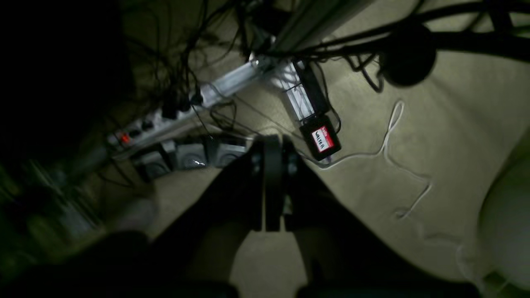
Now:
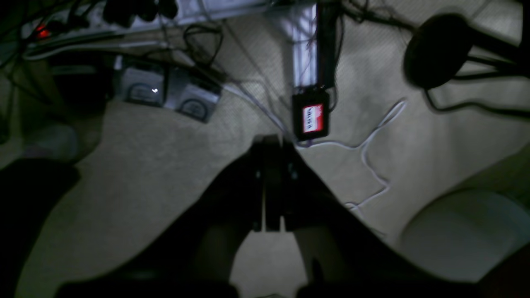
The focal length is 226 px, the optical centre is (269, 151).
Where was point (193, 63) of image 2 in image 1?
[221, 130]
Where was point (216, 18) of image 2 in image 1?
[228, 95]
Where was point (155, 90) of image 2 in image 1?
[199, 156]
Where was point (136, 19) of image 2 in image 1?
[180, 112]
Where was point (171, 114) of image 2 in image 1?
[214, 170]
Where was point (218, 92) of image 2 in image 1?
[244, 143]
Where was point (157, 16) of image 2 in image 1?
[191, 107]
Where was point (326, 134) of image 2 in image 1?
[340, 148]
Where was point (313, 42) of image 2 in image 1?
[299, 85]
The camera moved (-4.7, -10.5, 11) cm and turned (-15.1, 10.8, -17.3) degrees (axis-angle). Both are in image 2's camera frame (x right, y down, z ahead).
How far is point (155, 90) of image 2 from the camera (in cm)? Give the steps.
Match in image 1: (199, 156)
Lens distortion: small
Corrected for the turn = (199, 156) rotated by (15.1, -10.8, 17.3) degrees = (156, 63)
Disparity in y = 63 - 90 = -27 px
Pixels from centre = 63 - 151 = -88 px
Depth = (focal length * move down - pixels from centre * move ahead) / disparity = (226 * (-10.5) - (-88) * 11) / (-27) = (-2373 - (-968)) / (-27) = -1405 / (-27) = 52.0 cm
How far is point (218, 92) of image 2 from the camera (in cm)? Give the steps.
Match in image 1: (244, 143)
Lens distortion: small
Corrected for the turn = (244, 143) rotated by (15.1, -10.8, 17.3) degrees = (211, 66)
Disparity in y = 66 - 92 = -26 px
Pixels from centre = 66 - 151 = -85 px
Depth = (focal length * move down - pixels from centre * move ahead) / disparity = (226 * (-10.5) - (-85) * 11) / (-26) = (-2373 - (-935)) / (-26) = -1438 / (-26) = 55.3 cm
